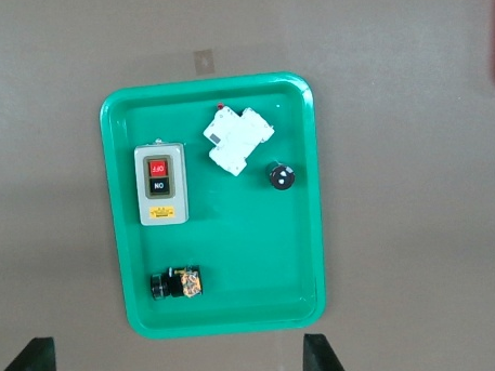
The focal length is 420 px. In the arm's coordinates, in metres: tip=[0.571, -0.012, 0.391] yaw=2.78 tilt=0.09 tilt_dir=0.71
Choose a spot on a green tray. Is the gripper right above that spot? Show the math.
Green tray: at (216, 322)
Spot straight below the gripper: (213, 181)
Offset right in the picture ≈ 0.000 m
Offset up in the picture ≈ -0.190 m
Picture right, in the arm's axes = (cos(yaw), sin(yaw)) = (cos(2.78), sin(2.78)) = (-0.935, 0.354)
Picture up, in the arm's axes = (-sin(yaw), cos(yaw)) = (-0.354, -0.935)
Move = offset right · picture right + offset up · picture up = 0.000 · (-0.935, 0.354) + (-0.190) · (-0.354, -0.935) = (0.067, 0.178) m
New position = tip + move = (0.571, -0.012) + (0.067, 0.178) = (0.638, 0.166) m
Distance to move = √(0.067² + 0.178²) = 0.190 m
Lined up (within 0.02 m)? 0.190 ≥ 0.02, so no
